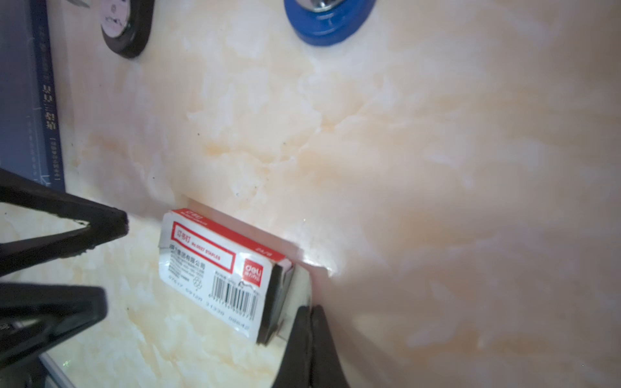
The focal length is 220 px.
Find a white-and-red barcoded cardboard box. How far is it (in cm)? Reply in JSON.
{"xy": [234, 275], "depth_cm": 10.0}
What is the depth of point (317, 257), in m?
0.096
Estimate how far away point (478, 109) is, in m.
0.071
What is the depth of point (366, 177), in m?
0.086
